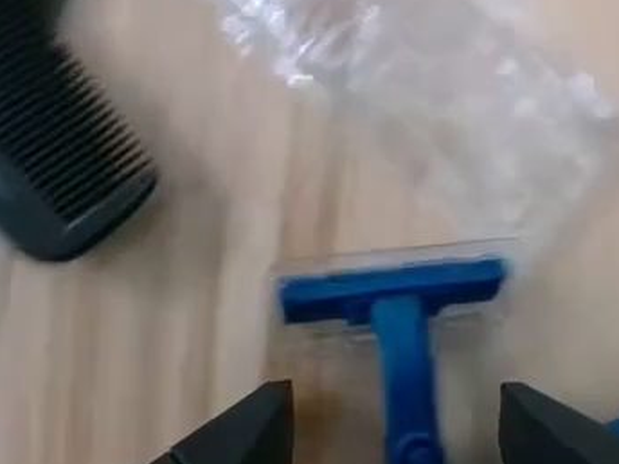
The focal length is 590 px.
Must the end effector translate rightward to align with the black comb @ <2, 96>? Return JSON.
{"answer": false}
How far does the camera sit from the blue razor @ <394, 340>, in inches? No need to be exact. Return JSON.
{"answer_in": 4}
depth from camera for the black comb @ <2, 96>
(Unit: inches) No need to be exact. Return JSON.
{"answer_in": 4}
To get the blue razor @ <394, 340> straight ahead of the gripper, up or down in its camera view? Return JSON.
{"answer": "up"}
